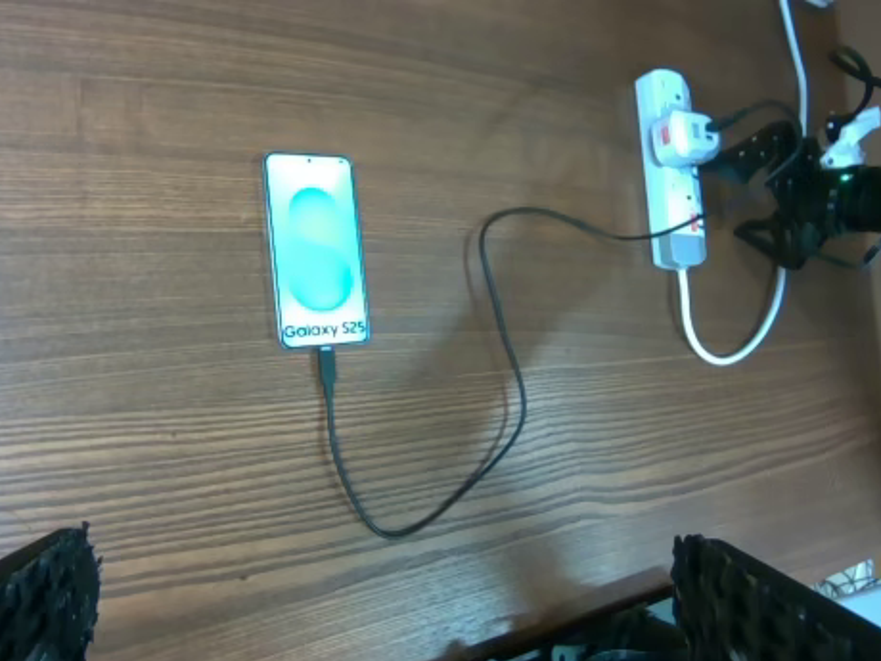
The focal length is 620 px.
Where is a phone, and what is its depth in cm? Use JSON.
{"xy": [309, 181], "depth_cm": 46.8}
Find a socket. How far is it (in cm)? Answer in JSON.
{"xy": [661, 94], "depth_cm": 63.6}
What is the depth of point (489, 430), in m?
0.53
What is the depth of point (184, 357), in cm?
42.3
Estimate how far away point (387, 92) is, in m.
0.52
